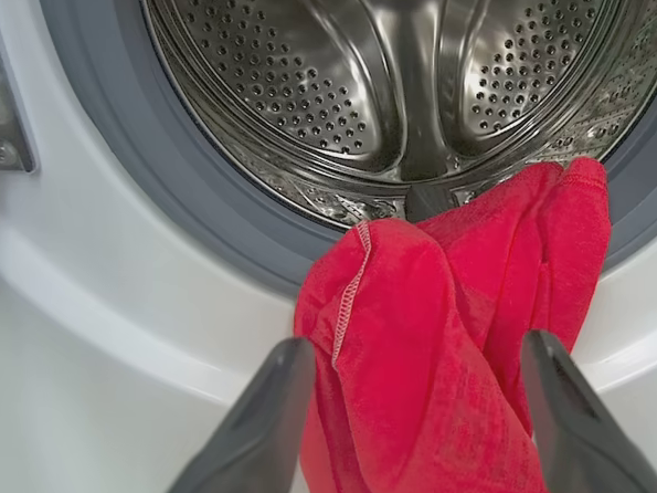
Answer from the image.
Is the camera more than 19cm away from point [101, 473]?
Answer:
yes
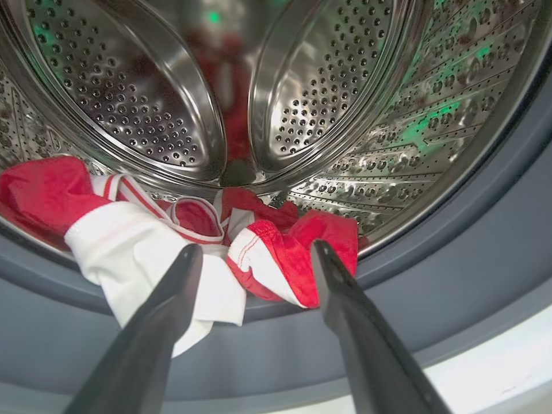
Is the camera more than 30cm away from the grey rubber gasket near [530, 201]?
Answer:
no
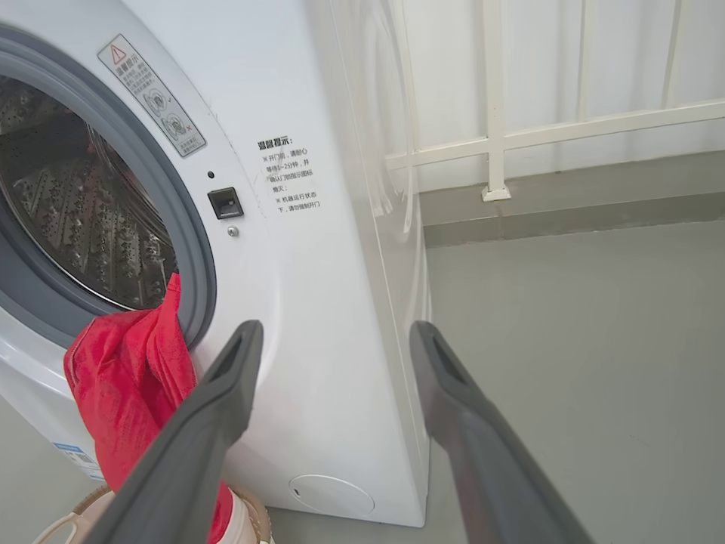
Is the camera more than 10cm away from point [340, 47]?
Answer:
yes
